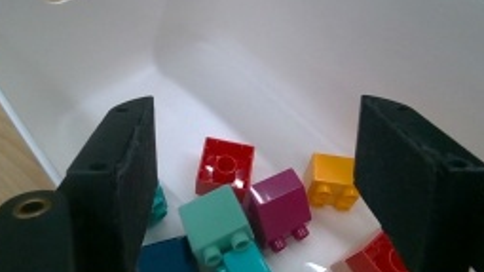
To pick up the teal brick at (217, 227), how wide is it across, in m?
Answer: roughly 0.030 m
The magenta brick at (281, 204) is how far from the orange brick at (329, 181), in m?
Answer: roughly 0.033 m
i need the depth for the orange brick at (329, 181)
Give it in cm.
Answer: roughly 24.0 cm
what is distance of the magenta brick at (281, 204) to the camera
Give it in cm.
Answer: roughly 22.9 cm
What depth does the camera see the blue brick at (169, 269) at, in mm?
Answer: roughly 209 mm
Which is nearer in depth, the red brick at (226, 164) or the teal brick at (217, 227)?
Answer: the teal brick
